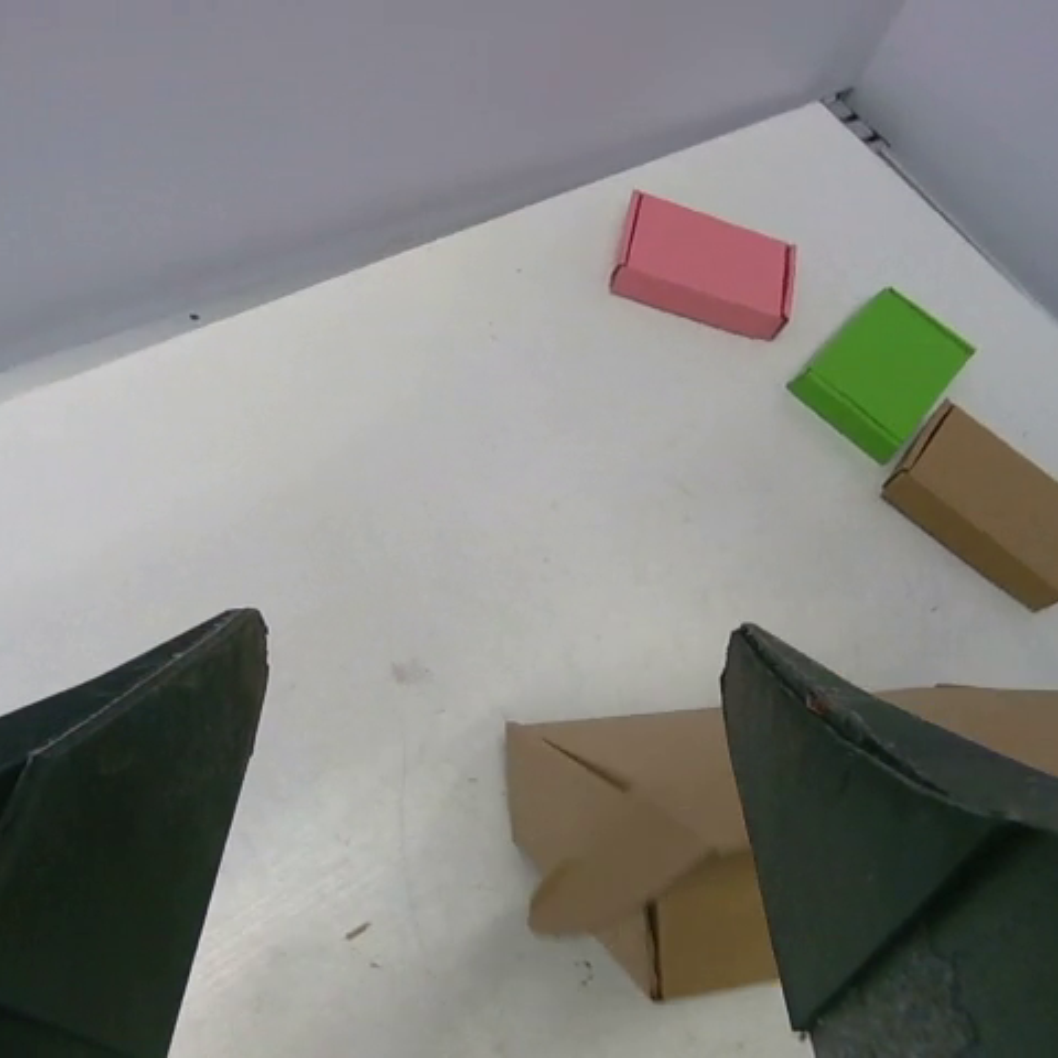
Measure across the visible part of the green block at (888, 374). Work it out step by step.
Actual span: about 8.3 cm
Edges: (837, 334), (930, 408)
Span in pixels = sqrt((930 - 837)^2 + (408 - 334)^2) = 119 px
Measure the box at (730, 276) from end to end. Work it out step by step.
Actual span: about 13.0 cm
Edges: (622, 240), (791, 297)
Span in pixels = sqrt((791 - 622)^2 + (297 - 240)^2) = 178 px
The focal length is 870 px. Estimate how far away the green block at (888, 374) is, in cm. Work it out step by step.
Depth = focal length * actual span / span in pixels = 870 * 8.3 / 119 = 60.7 cm
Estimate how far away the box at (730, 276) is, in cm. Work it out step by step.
Depth = focal length * actual span / span in pixels = 870 * 13.0 / 178 = 63.5 cm
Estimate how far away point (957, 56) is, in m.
0.75
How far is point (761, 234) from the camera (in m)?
0.65
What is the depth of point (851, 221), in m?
0.72
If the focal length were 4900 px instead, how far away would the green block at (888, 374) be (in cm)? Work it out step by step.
Depth = focal length * actual span / span in pixels = 4900 * 8.3 / 119 = 341.8 cm
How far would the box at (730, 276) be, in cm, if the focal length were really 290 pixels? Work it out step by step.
Depth = focal length * actual span / span in pixels = 290 * 13.0 / 178 = 21.2 cm
